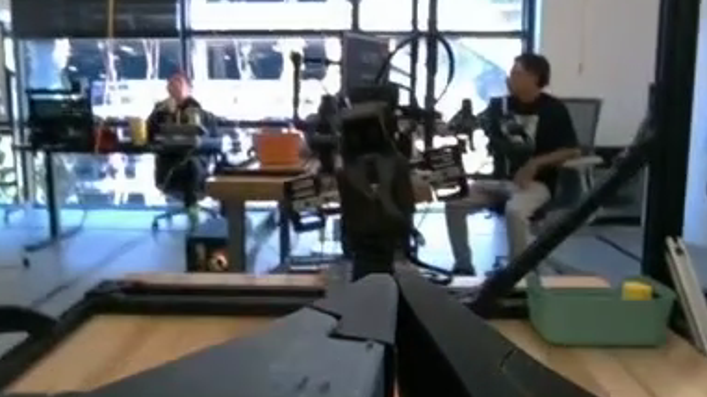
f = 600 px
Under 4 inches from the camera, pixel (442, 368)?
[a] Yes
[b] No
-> a
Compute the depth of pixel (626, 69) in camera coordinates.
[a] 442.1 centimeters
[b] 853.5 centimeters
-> a
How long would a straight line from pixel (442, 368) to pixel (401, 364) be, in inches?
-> 0.8 inches
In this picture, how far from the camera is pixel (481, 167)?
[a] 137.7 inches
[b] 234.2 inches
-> a
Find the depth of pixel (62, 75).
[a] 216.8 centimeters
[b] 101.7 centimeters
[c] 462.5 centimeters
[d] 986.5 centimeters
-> c
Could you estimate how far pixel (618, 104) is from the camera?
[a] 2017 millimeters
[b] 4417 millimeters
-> b
